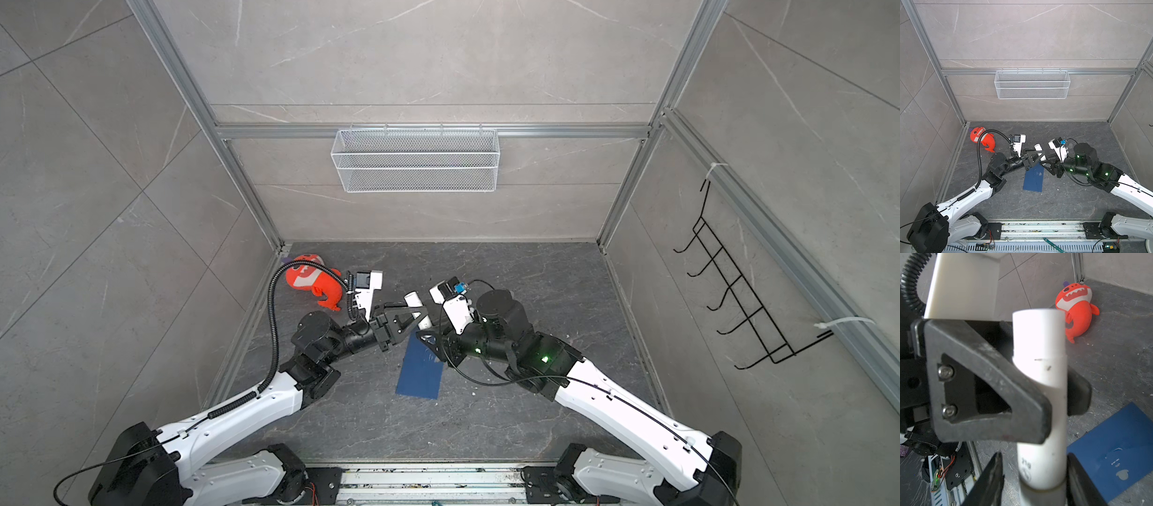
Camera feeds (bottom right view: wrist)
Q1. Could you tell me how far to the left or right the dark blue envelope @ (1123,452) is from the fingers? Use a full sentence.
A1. Lining my fingers up with the dark blue envelope @ (1123,452) takes a sideways move of 17.9 cm to the right.

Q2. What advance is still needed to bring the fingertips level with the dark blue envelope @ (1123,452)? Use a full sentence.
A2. The remaining forward travel before the fingers are even with the dark blue envelope @ (1123,452) is 15.6 cm.

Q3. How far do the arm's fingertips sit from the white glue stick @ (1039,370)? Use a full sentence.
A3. The Euclidean distance from the gripper fingertips to the white glue stick @ (1039,370) is 5.5 cm.

